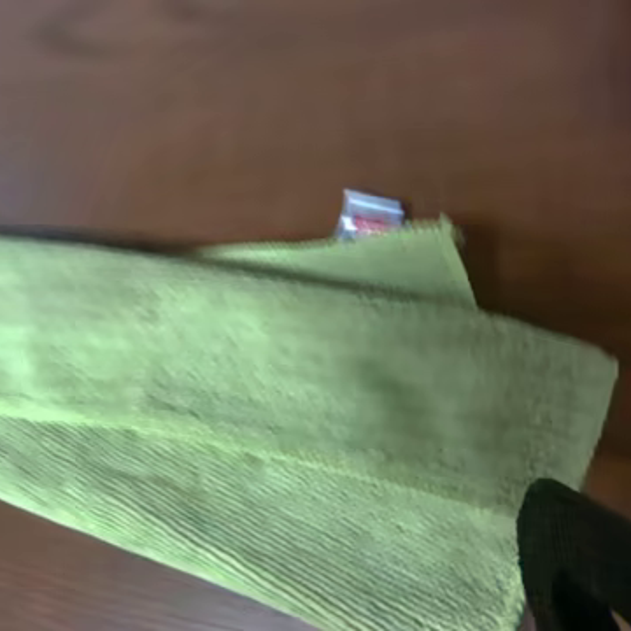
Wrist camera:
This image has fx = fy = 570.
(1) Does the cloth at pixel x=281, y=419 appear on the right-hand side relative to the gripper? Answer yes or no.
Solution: Yes
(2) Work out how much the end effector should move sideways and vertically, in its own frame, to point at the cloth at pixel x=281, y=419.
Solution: Right: 1.5 cm / down: 4.8 cm
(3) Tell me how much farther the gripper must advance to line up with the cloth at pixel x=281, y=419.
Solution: 9.7 cm
